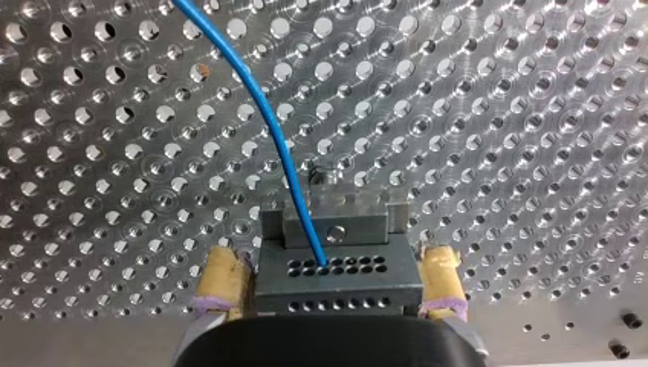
Q: Determine whether the spot at pixel (312, 168) is positioned at a distance of less than 50 cm from the camera.
[A] Yes [B] No
A: A
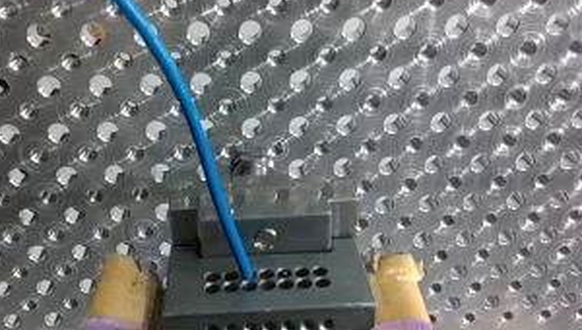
Q: Determine whether the spot at pixel (489, 197) is positioned at a distance of less than 19 cm from the camera.
[A] Yes [B] No
A: B
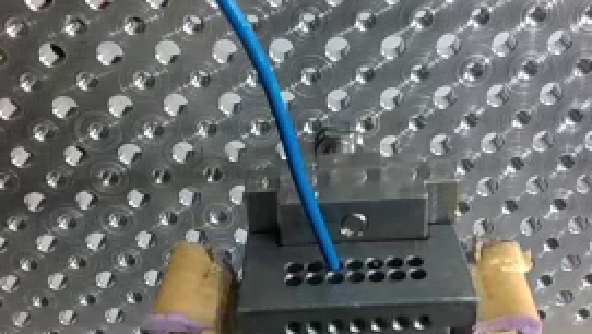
Q: Determine whether the grey connector block at (354, 267) is positioned at a distance of less than 7 cm from the camera.
[A] Yes [B] No
A: B
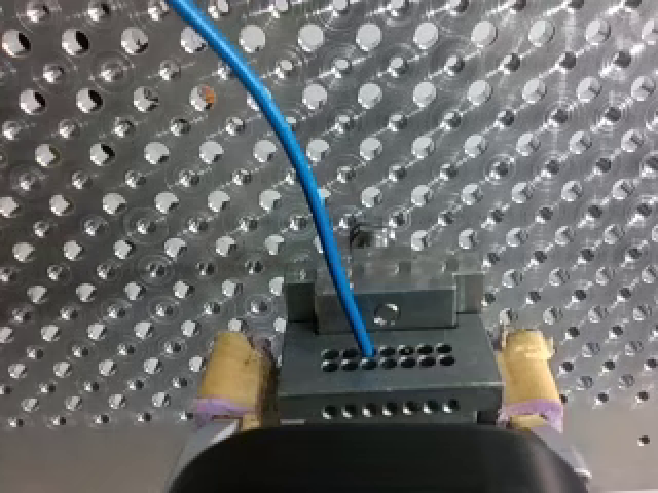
Q: Determine whether the spot at pixel (198, 93) is positioned at a distance of less than 10 cm from the camera.
[A] No [B] Yes
A: A
